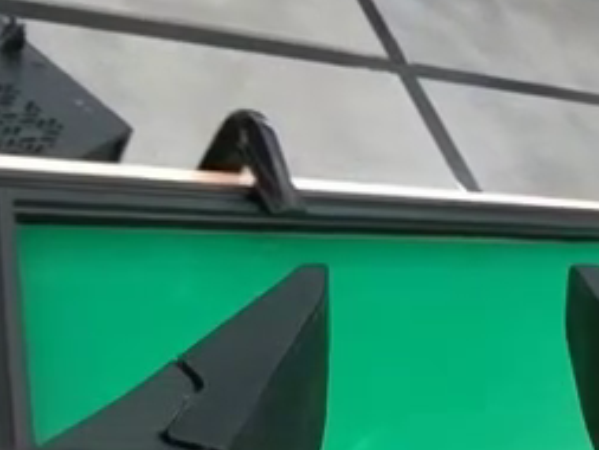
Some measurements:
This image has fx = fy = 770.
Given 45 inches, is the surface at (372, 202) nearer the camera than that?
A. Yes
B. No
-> A. Yes
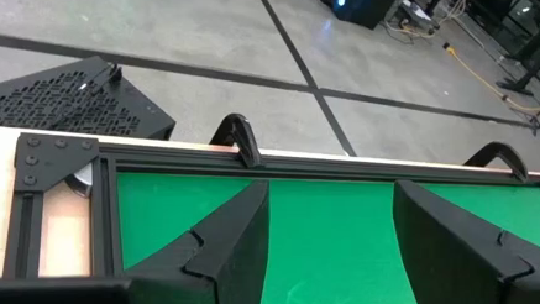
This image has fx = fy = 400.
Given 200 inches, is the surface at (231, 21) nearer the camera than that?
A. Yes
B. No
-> A. Yes
